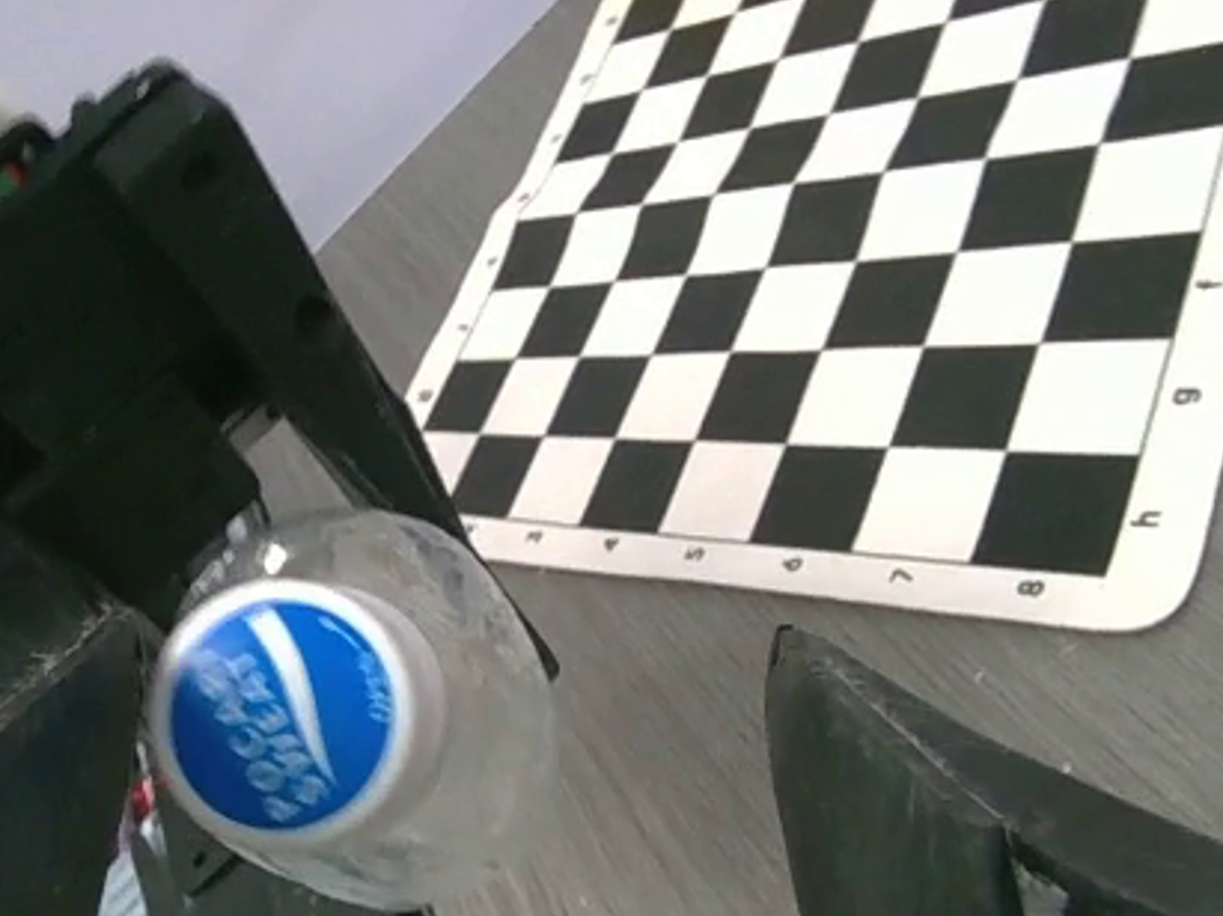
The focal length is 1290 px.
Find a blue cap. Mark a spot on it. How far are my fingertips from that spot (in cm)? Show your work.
Where the fingertips would meet: at (444, 652), depth ≈ 14.9 cm
Blue cap: at (284, 694), depth ≈ 14.2 cm
Forward = object depth − fingertip depth = 14.2 − 14.9 = -0.7 cm
Right of the fingertips ≈ -1.8 cm
Down from the fingertips ≈ 0.4 cm
Straight-line distance = √(forward² + right² + down²) = √((-0.7)² + (-1.8)² + 0.4²) = 2.0 cm
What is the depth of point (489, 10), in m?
0.756
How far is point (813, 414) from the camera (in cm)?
41.8
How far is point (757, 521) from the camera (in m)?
0.409
